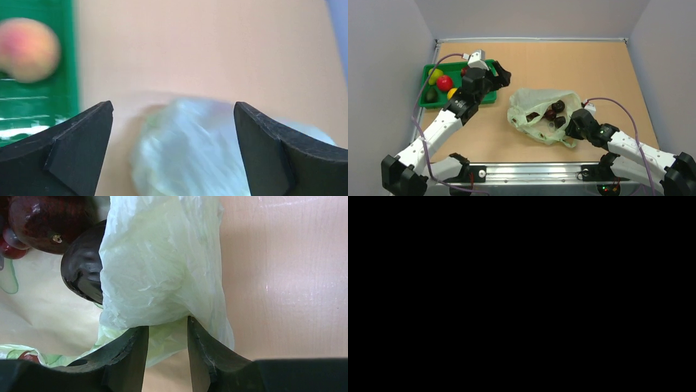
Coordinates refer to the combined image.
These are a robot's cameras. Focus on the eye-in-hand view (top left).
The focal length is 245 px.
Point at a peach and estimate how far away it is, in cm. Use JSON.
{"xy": [22, 50], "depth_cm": 27.2}
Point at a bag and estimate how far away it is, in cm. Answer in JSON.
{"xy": [193, 164], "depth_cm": 28.9}
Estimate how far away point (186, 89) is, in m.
0.446
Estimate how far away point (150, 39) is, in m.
0.437
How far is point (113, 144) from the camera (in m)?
0.357
